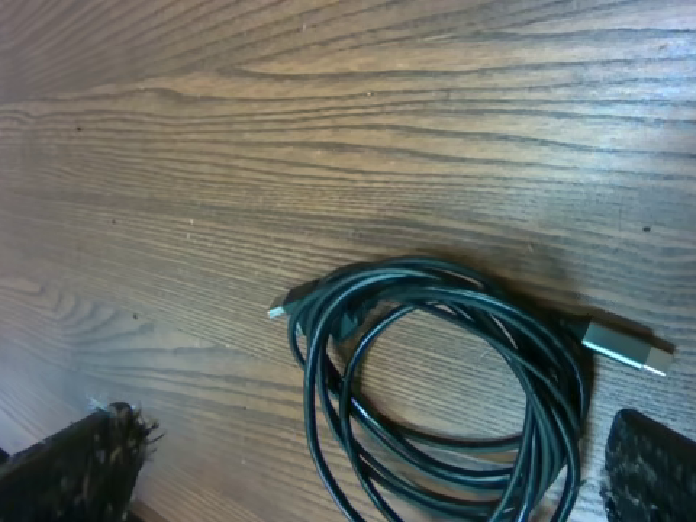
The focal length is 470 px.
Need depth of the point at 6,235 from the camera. ~49.0 cm
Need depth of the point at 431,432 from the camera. ~21.9 cm
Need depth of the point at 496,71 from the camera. ~16.6 cm
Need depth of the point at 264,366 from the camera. ~28.3 cm
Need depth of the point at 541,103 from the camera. ~15.9 cm
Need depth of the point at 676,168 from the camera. ~13.8 cm
